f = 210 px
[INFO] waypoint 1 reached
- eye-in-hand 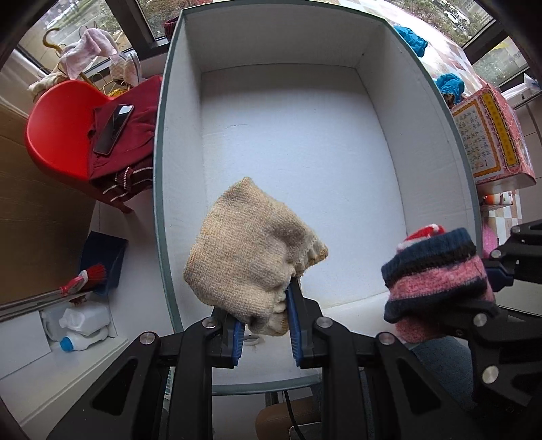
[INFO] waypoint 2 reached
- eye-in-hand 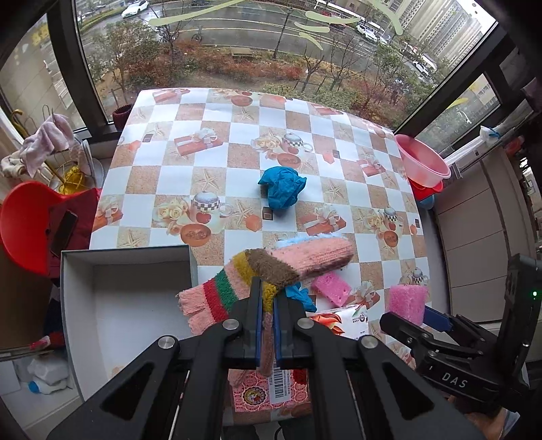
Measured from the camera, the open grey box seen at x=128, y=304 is 26.9 centimetres away.
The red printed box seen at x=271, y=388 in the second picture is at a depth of 15.7 centimetres.
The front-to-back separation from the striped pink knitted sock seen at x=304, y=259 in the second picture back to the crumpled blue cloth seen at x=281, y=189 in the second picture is 22.8 centimetres.
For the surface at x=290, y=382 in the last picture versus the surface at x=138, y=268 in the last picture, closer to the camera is the surface at x=290, y=382 in the last picture.
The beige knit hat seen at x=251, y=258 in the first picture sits 7.8 centimetres from the camera.
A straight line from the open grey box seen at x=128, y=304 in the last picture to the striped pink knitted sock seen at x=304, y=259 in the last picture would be 30.7 centimetres long.
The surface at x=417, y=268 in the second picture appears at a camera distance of 42.1 centimetres.
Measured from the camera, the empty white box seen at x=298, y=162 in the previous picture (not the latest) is 18.3 centimetres away.
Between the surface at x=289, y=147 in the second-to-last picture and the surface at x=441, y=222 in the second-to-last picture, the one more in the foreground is the surface at x=441, y=222 in the second-to-last picture.
